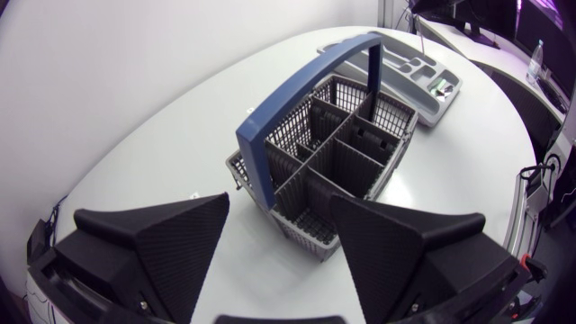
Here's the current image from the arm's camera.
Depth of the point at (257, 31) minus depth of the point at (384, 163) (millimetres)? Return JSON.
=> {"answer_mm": 401}
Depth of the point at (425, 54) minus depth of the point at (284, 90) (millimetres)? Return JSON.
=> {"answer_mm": 321}
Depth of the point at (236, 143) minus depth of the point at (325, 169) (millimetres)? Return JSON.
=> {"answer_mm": 160}
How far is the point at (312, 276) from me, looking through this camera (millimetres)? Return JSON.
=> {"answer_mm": 232}
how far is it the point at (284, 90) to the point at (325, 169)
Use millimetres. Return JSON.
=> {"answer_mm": 145}
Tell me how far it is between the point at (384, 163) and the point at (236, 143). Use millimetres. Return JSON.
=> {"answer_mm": 283}
